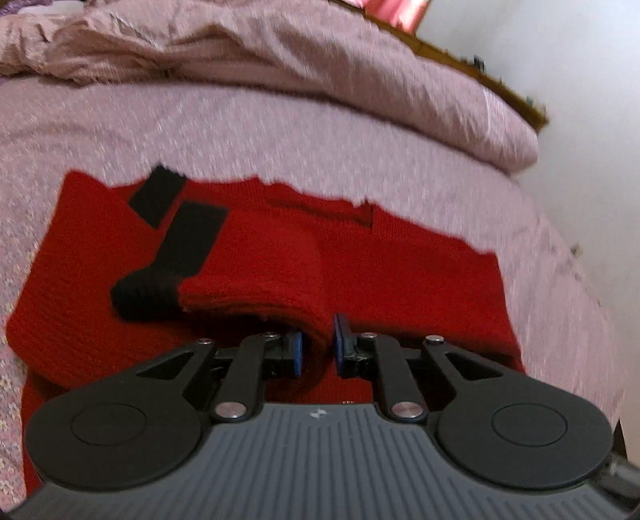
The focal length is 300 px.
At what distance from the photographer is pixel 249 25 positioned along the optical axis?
44.1 cm

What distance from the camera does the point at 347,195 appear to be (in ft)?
1.240

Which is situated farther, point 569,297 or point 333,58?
point 333,58

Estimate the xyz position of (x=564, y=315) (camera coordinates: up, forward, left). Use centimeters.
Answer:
(-10.7, 36.7, -41.0)

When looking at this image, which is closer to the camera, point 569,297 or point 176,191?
point 176,191

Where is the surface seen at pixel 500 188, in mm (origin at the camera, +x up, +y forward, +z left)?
(163, 655, -465)

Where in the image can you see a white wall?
[592, 100]

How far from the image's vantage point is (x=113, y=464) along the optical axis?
35 mm

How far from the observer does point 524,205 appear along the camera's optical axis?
65.2 cm

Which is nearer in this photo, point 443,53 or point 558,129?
point 558,129

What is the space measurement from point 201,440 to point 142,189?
0.237 m

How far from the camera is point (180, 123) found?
370 mm

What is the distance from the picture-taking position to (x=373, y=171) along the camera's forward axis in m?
0.451

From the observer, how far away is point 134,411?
0.052 m

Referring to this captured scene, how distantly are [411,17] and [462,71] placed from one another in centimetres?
71.9

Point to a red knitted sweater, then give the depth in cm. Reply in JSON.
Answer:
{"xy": [400, 272], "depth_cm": 27.9}

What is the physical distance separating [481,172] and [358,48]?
1.420ft

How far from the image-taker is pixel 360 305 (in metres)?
0.232

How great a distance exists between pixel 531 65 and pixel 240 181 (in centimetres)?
258.7
